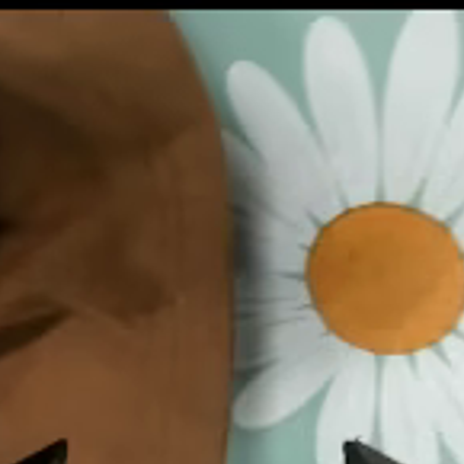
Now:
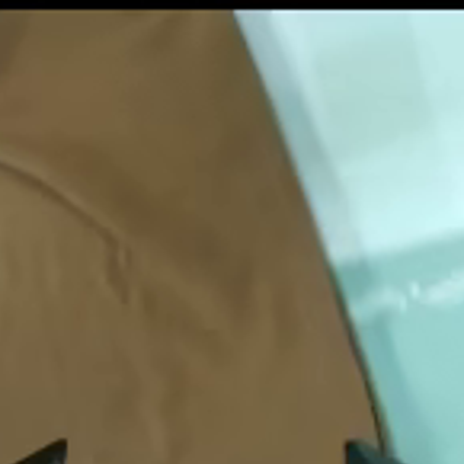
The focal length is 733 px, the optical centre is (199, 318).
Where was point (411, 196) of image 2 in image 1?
out of view
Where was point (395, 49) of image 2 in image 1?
out of view
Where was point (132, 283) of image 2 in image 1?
out of view
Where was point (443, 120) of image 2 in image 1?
out of view
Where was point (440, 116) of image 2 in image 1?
out of view
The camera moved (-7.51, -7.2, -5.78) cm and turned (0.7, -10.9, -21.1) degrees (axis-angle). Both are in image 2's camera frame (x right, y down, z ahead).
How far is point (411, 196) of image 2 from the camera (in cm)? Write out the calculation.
Match in image 1: out of view, so can't triangulate
Depth ≈ 26.7 cm
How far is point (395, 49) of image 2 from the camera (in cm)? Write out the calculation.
Match in image 1: out of view, so can't triangulate
Depth ≈ 26.3 cm
